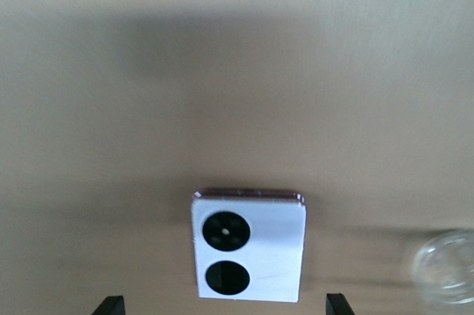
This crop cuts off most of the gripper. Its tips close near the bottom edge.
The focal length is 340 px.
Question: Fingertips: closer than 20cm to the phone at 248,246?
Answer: yes

